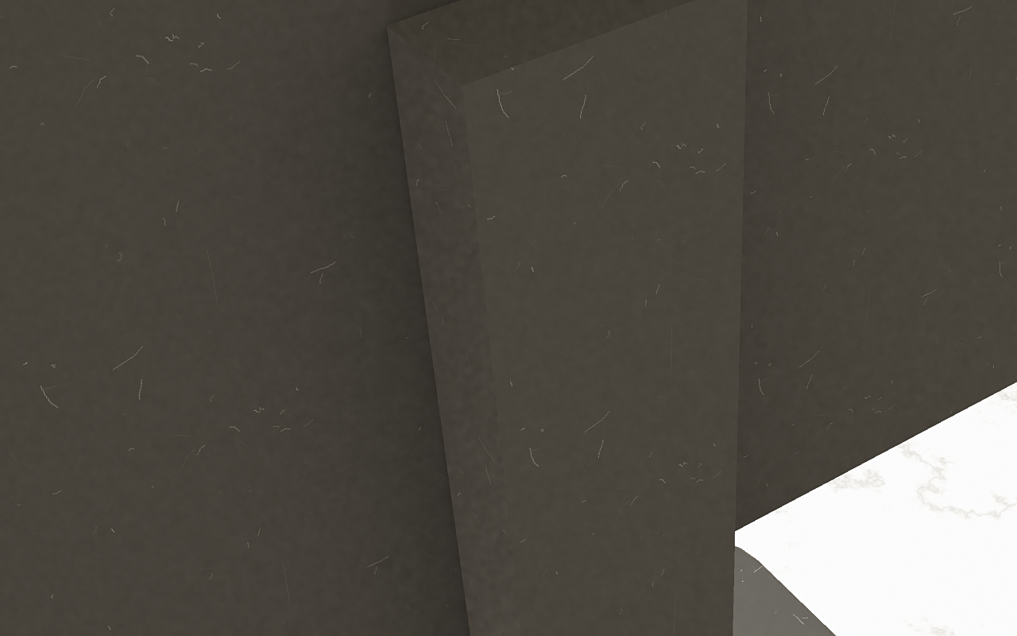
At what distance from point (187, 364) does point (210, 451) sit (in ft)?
0.068

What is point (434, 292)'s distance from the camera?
28.3cm

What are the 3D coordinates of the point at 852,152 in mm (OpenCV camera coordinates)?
(75, -36, 335)

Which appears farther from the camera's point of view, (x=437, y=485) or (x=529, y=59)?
(x=437, y=485)

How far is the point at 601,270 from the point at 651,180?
0.060 feet

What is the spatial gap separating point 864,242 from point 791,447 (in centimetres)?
5.7

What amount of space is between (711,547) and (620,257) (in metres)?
0.090

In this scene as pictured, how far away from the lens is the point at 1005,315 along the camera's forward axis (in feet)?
1.315

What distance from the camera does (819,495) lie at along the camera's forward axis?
1.804ft

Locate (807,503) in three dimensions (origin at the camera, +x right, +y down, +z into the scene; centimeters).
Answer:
(10.6, 6.6, 54.7)

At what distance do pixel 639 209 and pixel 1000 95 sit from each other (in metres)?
0.126

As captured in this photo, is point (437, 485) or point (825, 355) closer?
point (437, 485)

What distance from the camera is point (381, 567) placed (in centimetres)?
32.3

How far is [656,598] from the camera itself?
0.335m

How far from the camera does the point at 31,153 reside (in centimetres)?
23.3

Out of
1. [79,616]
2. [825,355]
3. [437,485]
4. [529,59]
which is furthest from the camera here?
[825,355]

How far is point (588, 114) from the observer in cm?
25.3

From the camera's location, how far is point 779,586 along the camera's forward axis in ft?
1.658

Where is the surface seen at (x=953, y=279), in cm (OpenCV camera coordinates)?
(10.9, -0.9, 38.0)

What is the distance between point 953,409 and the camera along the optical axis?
16.18 inches

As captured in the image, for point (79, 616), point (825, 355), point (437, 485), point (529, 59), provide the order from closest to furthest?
1. point (529, 59)
2. point (79, 616)
3. point (437, 485)
4. point (825, 355)

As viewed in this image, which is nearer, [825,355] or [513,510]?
[513,510]
